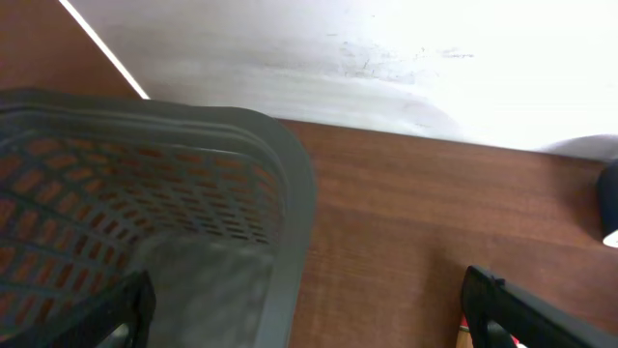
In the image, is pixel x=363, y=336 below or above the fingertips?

In the image, pixel x=363, y=336 is below the fingertips.

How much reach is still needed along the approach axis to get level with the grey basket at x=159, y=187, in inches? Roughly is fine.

That'd be 8 inches.

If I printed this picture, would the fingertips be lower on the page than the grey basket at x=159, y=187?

Yes.

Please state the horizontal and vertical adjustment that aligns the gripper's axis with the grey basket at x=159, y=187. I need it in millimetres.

Shift 156 millimetres to the left and 82 millimetres down.

